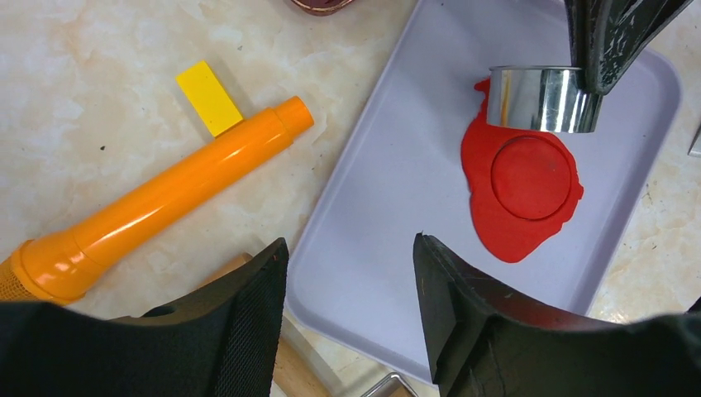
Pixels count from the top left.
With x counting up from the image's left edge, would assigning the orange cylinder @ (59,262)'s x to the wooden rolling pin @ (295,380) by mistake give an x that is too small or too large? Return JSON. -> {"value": "too small"}
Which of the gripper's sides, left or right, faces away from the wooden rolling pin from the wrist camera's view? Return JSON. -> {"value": "right"}
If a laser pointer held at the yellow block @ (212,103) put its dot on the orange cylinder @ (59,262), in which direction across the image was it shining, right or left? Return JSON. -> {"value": "left"}
